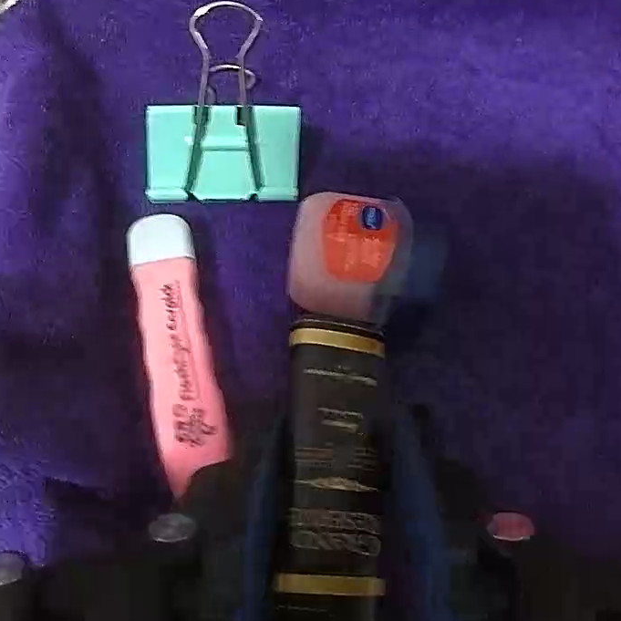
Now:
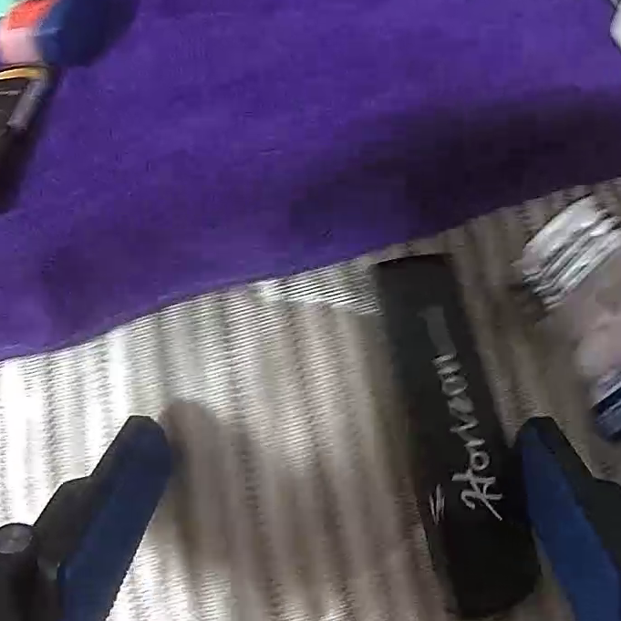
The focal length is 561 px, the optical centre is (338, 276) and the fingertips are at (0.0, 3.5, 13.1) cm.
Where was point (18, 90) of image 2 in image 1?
[370, 376]
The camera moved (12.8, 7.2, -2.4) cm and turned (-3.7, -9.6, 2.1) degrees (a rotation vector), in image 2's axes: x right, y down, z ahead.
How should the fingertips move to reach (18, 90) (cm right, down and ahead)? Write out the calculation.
Match in image 1: (370, 376)
Lens distortion: too large to triangulate
Depth: about 14.7 cm
Right of the camera: about -10.0 cm
Down from the camera: about -5.8 cm
Offset = (right, down, depth) - fingertips = (-10.0, -5.8, 14.7) - (0.0, 3.5, 13.1) = (-10.0, -9.3, 1.6) cm
If I closed now, would that point be between the fingertips? no
